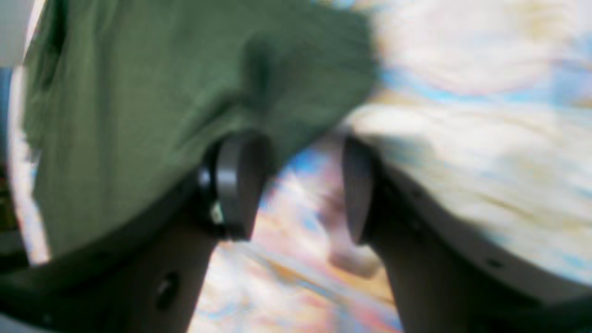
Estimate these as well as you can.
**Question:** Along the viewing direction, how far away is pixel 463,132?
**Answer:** Roughly 0.094 meters.

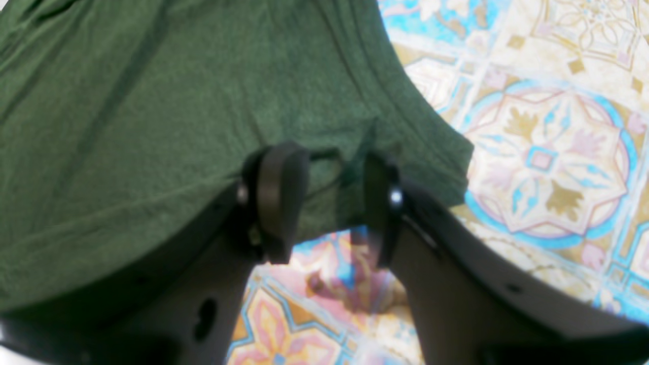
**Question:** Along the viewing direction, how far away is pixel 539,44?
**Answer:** Roughly 0.158 meters.

